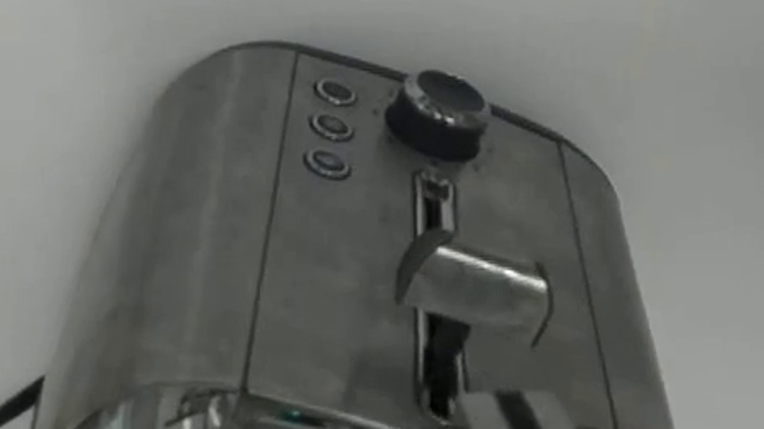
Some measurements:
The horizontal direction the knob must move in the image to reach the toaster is left.
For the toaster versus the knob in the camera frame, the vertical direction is down.
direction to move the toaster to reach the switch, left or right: right
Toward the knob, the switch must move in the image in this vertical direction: up.
